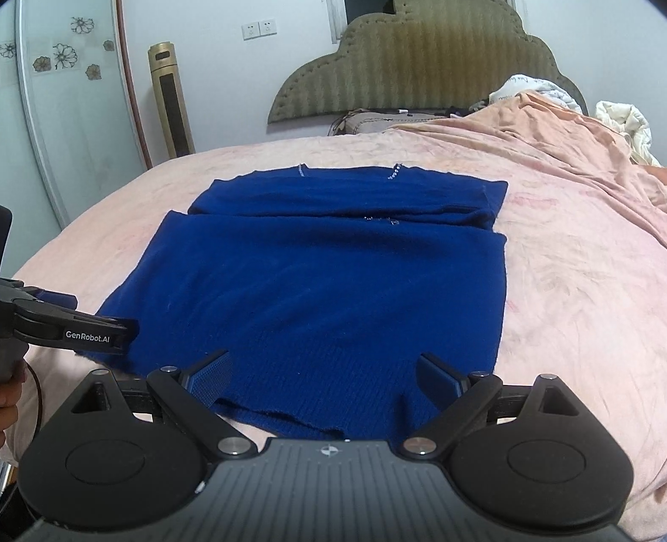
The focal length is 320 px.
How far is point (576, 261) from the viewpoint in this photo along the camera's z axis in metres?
0.26

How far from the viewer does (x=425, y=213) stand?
0.37m

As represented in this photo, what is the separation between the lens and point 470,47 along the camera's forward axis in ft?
4.26

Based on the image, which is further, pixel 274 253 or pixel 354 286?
pixel 274 253

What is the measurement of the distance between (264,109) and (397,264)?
4.994 feet

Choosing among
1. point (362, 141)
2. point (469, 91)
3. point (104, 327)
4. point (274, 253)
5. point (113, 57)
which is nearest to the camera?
point (104, 327)

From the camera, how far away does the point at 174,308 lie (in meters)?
0.25

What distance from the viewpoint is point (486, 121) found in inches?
29.78

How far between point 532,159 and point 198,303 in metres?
0.61

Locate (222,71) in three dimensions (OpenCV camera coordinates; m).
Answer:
(-0.569, -1.045, 1.331)

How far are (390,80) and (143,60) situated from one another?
53.46 inches

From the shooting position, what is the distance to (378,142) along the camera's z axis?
733 mm

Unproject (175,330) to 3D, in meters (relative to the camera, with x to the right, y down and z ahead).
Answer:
(-0.129, 0.048, 0.232)

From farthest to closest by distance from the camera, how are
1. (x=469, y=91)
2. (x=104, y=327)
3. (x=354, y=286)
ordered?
(x=469, y=91)
(x=354, y=286)
(x=104, y=327)

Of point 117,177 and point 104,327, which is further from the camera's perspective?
point 117,177

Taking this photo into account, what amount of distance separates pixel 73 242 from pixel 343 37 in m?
1.51

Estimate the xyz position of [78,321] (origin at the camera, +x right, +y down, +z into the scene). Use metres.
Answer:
(-0.170, 0.033, 0.158)

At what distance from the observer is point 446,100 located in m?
1.49

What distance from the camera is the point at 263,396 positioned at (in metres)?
0.18

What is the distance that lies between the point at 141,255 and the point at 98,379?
0.36 meters

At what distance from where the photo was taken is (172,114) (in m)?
1.20

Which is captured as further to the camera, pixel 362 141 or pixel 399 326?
pixel 362 141

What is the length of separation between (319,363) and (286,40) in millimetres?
1671
